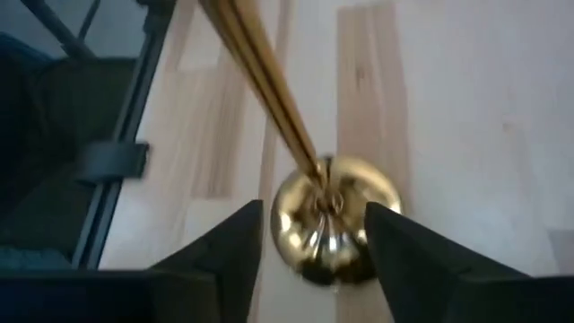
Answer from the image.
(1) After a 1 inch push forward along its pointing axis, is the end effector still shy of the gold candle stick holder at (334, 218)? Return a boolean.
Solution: false
